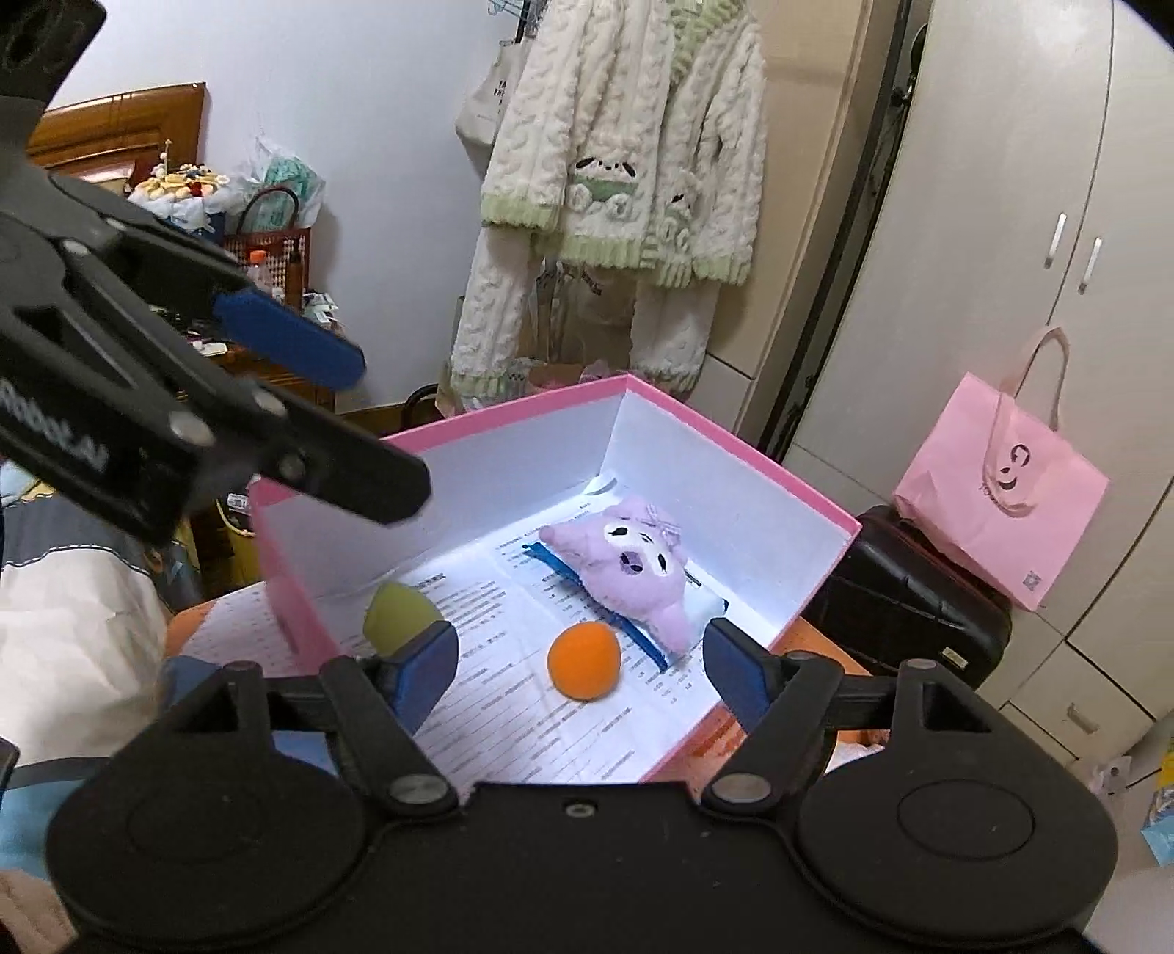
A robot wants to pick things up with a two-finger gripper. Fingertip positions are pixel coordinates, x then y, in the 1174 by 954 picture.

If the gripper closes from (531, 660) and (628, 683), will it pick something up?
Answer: Yes

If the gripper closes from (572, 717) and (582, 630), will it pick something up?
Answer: Yes

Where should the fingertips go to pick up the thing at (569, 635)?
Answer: [[544, 627], [618, 718]]

